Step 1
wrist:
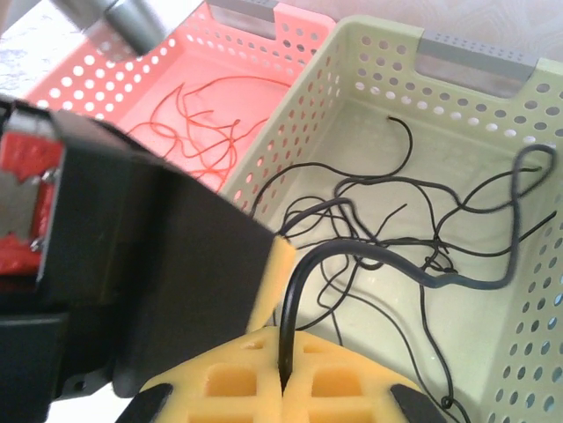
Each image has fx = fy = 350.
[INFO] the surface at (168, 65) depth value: 394 mm.
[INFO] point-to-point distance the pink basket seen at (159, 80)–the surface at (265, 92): 129 mm.
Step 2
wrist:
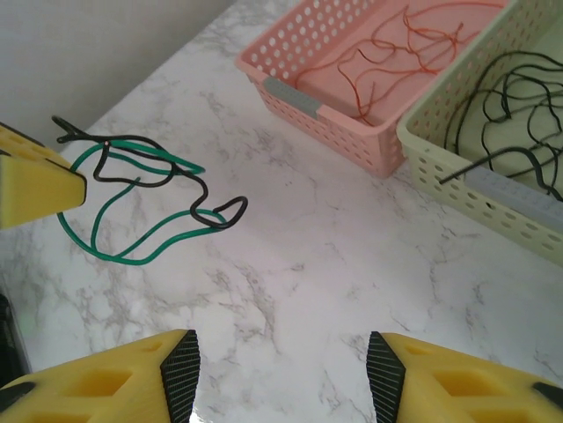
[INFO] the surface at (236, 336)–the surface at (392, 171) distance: 215 mm.
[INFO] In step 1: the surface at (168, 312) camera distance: 85 mm.
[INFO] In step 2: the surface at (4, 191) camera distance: 154 mm.
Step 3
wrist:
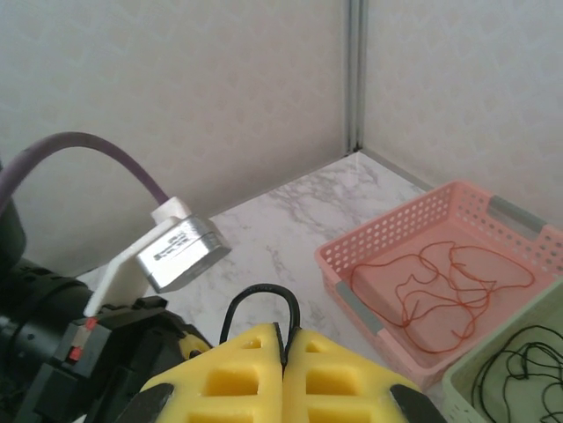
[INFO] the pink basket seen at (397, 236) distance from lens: 563 mm.
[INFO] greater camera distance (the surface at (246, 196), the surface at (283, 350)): The surface at (246, 196).
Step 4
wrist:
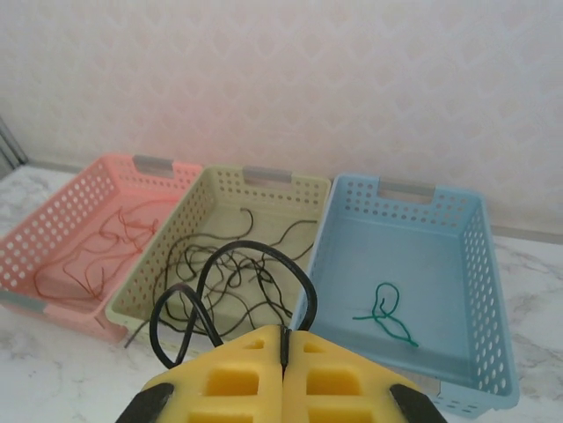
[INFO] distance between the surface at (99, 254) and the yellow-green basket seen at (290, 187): 324 mm.
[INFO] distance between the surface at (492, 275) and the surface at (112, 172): 619 mm.
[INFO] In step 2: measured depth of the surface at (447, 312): 268 mm.
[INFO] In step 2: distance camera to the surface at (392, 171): 340 mm.
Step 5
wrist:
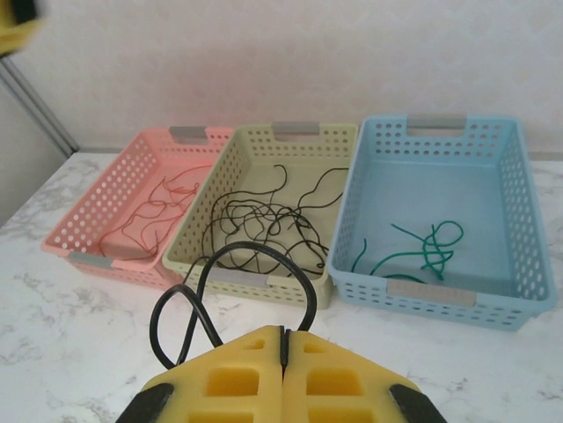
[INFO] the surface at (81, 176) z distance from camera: 759 mm.
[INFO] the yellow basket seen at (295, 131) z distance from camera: 572 mm.
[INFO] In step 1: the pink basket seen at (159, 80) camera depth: 391 mm.
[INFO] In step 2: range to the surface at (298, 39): 423 mm.
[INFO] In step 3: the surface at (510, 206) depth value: 506 mm.
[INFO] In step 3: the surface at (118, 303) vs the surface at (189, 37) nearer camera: The surface at (118, 303).
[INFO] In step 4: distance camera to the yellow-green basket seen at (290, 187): 556 mm.
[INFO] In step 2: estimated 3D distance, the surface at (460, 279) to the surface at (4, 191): 302 mm.
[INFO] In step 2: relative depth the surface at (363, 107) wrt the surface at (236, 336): 82 mm.
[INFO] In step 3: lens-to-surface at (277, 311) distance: 516 mm.
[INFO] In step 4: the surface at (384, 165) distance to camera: 551 mm.
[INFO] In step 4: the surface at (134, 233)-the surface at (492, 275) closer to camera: The surface at (492, 275).
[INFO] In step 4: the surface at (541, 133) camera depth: 453 mm.
